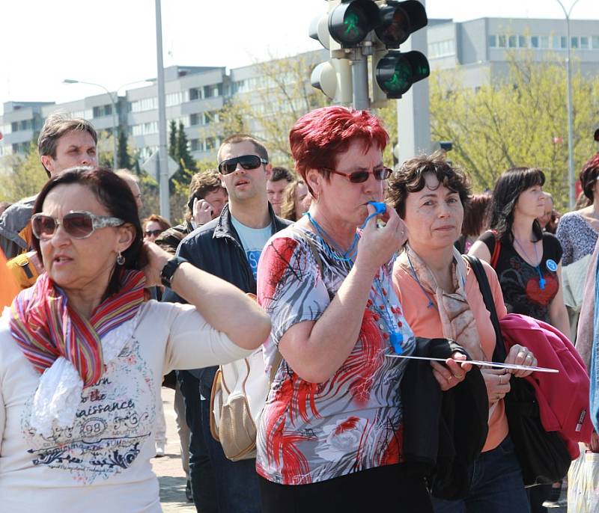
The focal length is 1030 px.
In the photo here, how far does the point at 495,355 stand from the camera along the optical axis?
438 cm

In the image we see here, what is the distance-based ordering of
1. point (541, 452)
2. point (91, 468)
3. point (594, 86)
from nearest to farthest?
point (91, 468) → point (541, 452) → point (594, 86)

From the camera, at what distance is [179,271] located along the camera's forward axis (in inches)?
123

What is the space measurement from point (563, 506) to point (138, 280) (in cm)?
511

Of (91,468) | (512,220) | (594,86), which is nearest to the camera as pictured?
(91,468)

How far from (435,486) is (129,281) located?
54.5 inches

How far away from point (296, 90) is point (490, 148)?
26.5 feet

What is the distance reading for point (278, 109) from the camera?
40.2m

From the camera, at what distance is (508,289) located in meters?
6.76

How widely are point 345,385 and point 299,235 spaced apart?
0.53 metres

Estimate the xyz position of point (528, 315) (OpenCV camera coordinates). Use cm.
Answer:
(149, 38, 668)

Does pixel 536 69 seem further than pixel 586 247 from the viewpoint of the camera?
Yes

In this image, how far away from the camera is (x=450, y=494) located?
3738mm

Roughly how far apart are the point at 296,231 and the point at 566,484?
5446 mm

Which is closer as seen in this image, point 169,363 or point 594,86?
point 169,363

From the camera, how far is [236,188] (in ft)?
19.7

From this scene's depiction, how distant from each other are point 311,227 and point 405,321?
482mm

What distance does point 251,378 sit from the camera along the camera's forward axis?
4.23 m

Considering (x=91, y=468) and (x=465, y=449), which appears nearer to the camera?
(x=91, y=468)

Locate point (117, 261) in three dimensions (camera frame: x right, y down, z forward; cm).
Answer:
(-54, 1, 307)

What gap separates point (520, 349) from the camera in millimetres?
4309

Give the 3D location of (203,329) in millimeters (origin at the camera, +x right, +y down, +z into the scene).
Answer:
(-288, 218, 3080)

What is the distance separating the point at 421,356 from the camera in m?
3.59
